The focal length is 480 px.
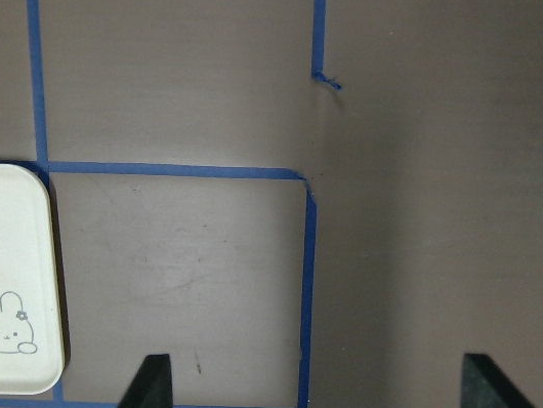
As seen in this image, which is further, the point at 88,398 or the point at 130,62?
the point at 88,398

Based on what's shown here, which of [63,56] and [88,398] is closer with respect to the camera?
[63,56]

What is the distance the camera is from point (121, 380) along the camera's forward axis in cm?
47.4

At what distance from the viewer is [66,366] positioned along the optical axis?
18.59 inches

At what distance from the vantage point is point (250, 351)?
0.464 metres

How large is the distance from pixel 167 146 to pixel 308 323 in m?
0.212

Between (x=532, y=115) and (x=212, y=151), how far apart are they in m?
0.283

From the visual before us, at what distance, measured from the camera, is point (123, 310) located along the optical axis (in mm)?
458

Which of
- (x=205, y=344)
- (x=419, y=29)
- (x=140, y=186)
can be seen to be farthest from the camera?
(x=205, y=344)

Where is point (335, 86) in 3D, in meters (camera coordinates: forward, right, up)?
(0.403, 0.055, 0.100)

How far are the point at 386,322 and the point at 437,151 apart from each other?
168mm

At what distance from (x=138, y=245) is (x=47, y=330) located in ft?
0.407

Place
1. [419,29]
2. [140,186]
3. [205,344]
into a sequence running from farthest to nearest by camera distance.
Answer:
[205,344], [140,186], [419,29]

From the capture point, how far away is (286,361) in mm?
465

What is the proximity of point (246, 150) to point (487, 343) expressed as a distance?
0.296 meters

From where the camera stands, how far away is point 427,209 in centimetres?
42.9

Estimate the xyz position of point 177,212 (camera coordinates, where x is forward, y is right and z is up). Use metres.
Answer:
(0.436, -0.085, -0.008)

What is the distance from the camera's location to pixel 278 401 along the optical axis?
18.69 inches

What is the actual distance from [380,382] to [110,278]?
27.9 cm

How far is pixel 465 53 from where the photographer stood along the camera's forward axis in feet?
1.310

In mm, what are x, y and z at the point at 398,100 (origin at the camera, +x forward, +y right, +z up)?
(409, 110, 90)

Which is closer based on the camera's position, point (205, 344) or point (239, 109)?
point (239, 109)

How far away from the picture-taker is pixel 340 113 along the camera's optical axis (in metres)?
0.413
